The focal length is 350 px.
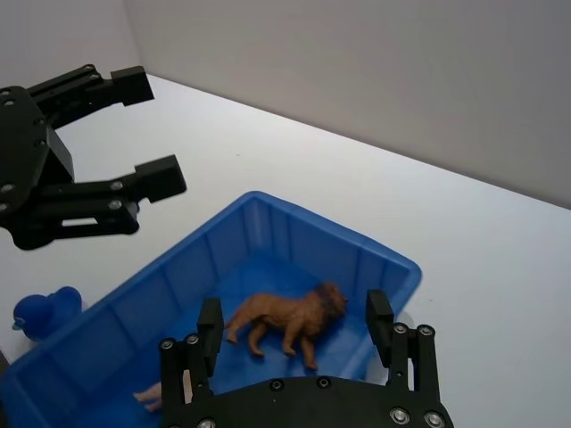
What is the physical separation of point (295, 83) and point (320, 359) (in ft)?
1.44

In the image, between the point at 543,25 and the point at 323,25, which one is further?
the point at 323,25

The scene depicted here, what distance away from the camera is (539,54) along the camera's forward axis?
361 mm

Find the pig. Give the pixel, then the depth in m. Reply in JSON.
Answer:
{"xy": [153, 394], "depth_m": 0.246}

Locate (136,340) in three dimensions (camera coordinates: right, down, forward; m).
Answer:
(-0.122, 0.104, 0.288)

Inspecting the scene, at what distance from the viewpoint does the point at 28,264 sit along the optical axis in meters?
0.39

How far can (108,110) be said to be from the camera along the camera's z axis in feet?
2.21

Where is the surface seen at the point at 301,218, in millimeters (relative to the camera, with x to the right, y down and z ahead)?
(15, 4, 317)

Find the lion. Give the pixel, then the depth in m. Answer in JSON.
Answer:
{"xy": [277, 314], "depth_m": 0.290}

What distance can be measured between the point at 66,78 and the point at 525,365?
379mm

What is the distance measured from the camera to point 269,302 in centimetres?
29.8

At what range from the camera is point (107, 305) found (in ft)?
0.84

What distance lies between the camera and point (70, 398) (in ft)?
0.84

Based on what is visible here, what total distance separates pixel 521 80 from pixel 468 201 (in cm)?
14.4

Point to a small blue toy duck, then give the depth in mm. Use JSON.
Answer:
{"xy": [40, 314], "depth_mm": 298}

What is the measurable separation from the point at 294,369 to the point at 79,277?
0.25 metres

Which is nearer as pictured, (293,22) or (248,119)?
(293,22)

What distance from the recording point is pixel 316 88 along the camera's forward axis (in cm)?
55.6

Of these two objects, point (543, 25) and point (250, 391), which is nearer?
point (250, 391)

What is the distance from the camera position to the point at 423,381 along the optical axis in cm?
13.1
